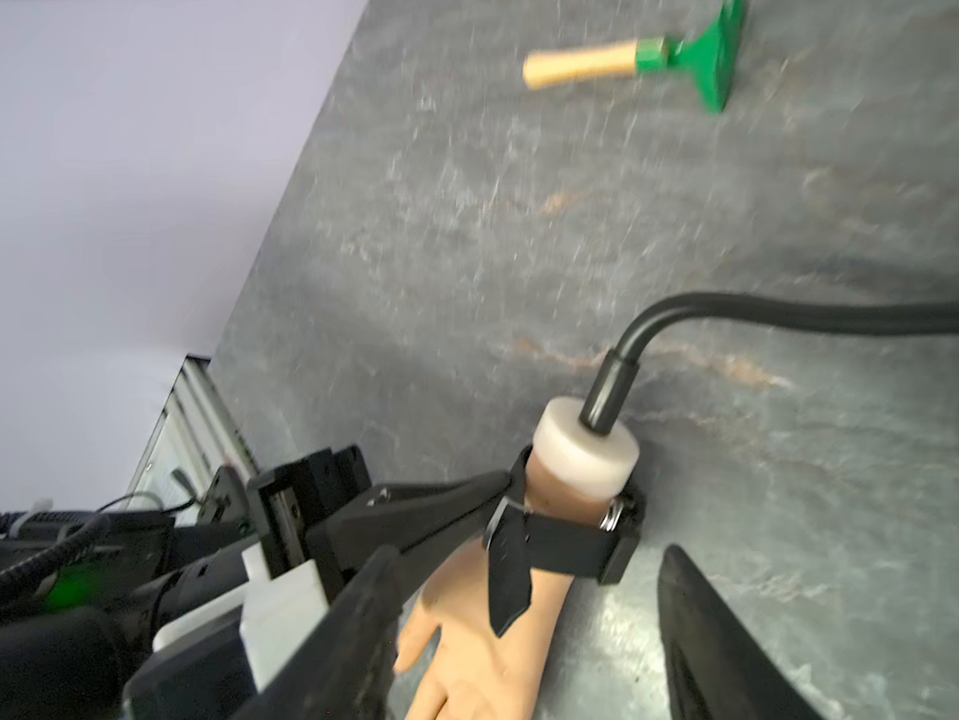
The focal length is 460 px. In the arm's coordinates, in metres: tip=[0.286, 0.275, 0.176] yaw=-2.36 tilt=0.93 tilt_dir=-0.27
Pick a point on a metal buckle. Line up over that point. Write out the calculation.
Metal buckle: pixel (491, 527)
Going straight down, the gripper lands at: (714, 518)
Gap right in the image: about -0.068 m
Gap up in the image: about 0.000 m
Image right, in the arm's axes = (cos(yaw), sin(yaw)) = (cos(-2.36), sin(-2.36)) = (-0.710, -0.704)
Image up, in the arm's axes = (-sin(yaw), cos(yaw)) = (0.704, -0.710)
Move = gap right * image right + gap up * image up = -0.068 * (-0.710, -0.704) + 0.000 * (0.704, -0.710) = (0.048, 0.048) m
Goal = tip + move = (0.286, 0.275) + (0.048, 0.048) = (0.334, 0.323) m
Distance to move = sqrt(0.048^2 + 0.048^2) = 0.068 m
Lined up before the move (within 0.02 m)? 0.068 >= 0.02, so no
